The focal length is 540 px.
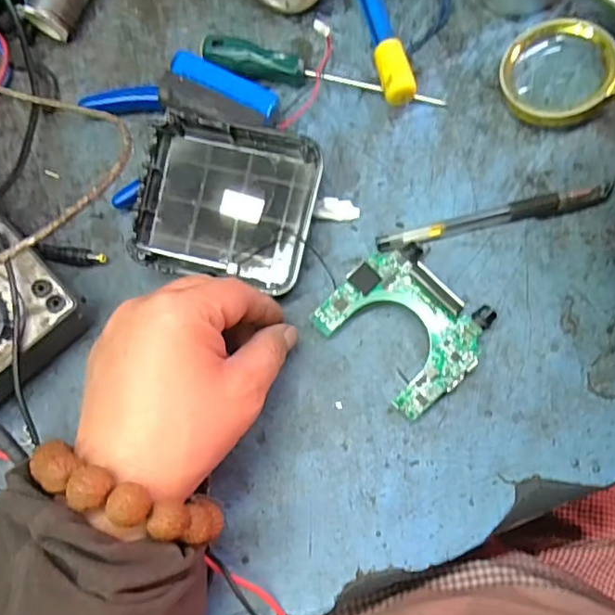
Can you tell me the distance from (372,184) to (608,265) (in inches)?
6.16

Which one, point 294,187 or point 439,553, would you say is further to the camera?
point 294,187

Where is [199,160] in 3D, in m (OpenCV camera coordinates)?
(-0.067, -0.088, 0.372)

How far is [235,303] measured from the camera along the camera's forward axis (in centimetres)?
27.9

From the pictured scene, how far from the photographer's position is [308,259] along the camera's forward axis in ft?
1.169

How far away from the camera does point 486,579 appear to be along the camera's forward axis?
0.334 m

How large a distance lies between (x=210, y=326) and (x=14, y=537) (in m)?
0.124

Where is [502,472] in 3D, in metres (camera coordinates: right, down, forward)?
(0.116, 0.099, 0.301)

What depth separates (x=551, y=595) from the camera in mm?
318

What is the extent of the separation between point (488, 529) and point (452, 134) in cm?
25.1

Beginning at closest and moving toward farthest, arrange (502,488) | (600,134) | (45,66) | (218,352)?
(218,352) → (502,488) → (600,134) → (45,66)

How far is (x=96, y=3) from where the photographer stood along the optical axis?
0.436m

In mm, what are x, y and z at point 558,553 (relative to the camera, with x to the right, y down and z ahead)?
(229, 224, 448)

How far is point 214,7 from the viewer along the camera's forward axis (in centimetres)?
42.5

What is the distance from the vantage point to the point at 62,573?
212 millimetres

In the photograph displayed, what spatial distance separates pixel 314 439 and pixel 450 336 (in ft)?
0.335

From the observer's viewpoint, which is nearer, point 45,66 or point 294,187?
point 294,187

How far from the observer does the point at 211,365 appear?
0.258 meters

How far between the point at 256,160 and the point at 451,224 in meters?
0.130

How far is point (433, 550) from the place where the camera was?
0.288m

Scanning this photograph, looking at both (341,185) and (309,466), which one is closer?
(309,466)

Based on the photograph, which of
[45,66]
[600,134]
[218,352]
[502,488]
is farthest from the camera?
[45,66]

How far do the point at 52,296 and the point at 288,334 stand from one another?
0.461 ft
